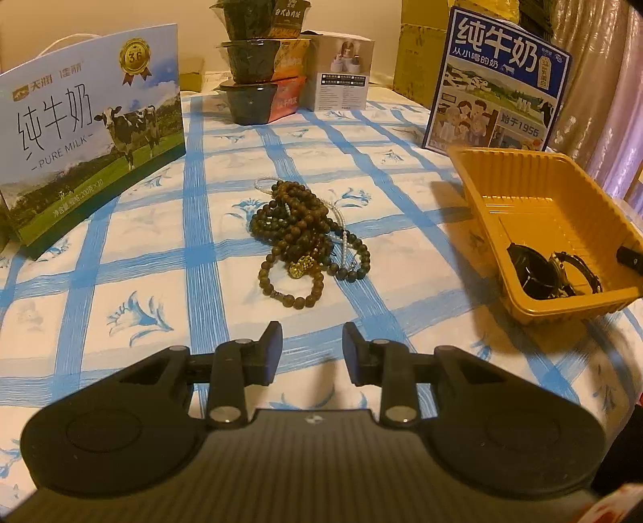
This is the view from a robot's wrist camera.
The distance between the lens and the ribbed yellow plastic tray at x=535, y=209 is 0.33 metres.
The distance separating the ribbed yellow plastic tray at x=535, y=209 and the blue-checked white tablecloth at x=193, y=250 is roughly 0.42 metres.
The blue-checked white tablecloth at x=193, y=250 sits 0.25 metres from the camera.
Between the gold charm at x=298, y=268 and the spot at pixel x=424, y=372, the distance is 0.16 metres.
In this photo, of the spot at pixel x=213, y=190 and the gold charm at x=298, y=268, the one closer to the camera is the gold charm at x=298, y=268.
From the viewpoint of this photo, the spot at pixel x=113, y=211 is 0.29 metres away.
